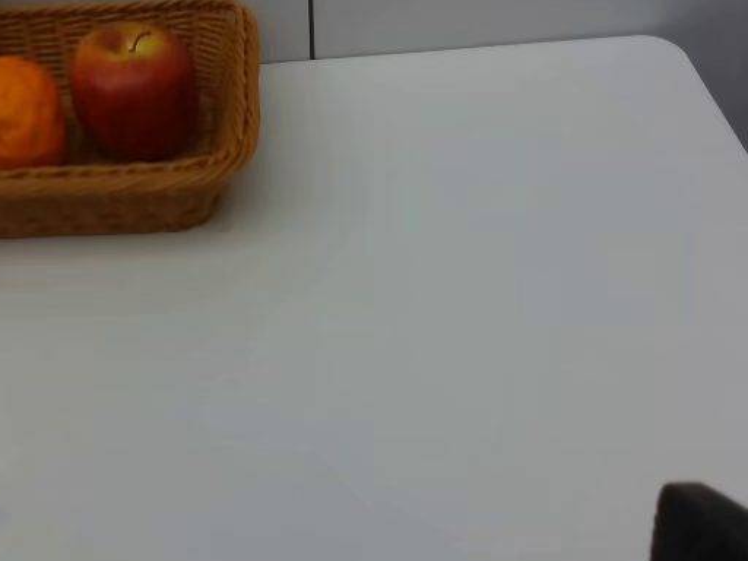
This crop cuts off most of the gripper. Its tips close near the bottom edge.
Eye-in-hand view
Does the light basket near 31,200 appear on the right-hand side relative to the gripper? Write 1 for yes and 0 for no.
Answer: 0
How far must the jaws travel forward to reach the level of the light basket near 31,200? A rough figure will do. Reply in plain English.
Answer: The gripper's remaining advance to be level with the light basket near 31,200 is 39 cm.
